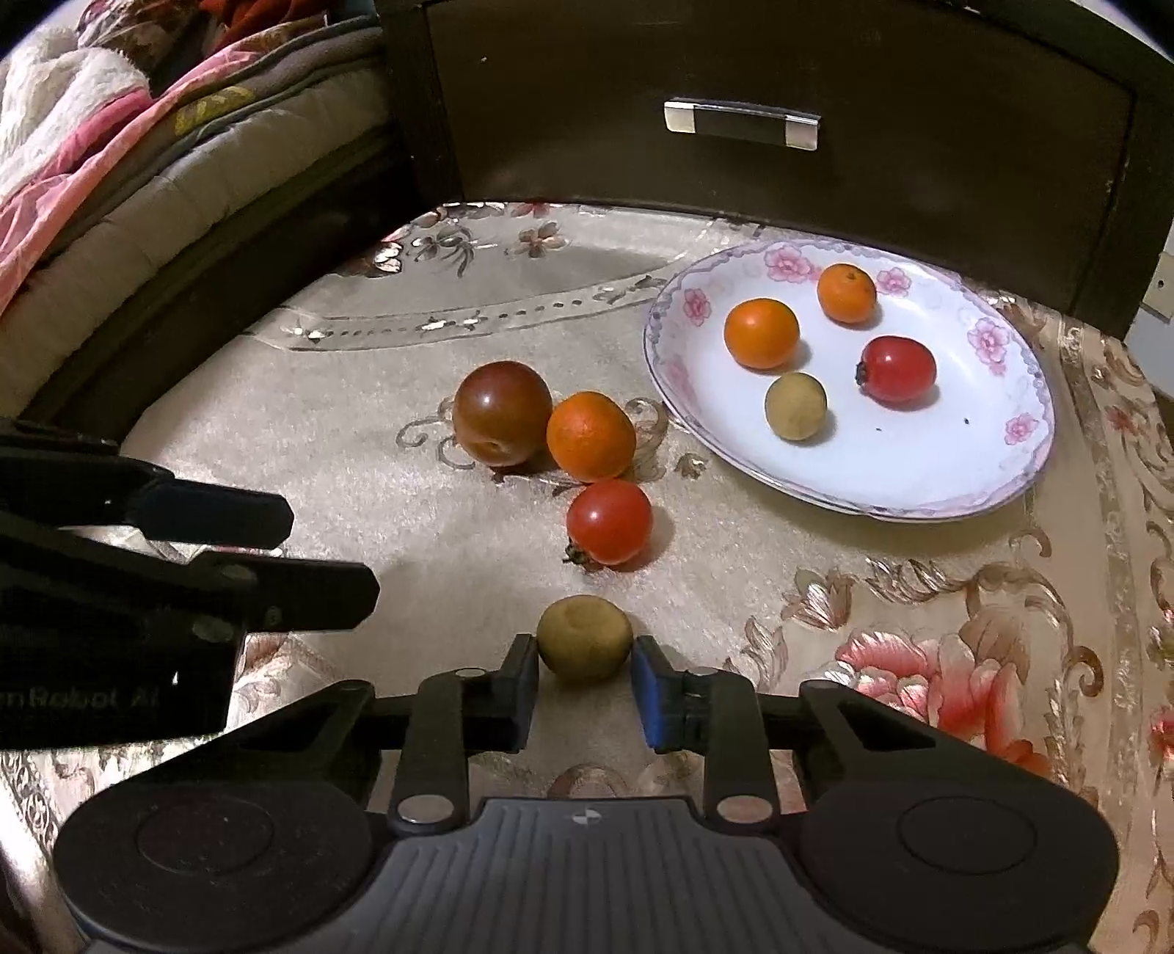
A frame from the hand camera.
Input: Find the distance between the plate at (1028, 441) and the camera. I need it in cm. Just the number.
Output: 15.9
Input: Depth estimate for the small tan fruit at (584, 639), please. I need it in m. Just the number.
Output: 0.139
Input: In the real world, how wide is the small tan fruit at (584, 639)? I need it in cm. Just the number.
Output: 2.7
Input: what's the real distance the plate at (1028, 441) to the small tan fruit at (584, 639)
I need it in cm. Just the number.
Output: 18.3
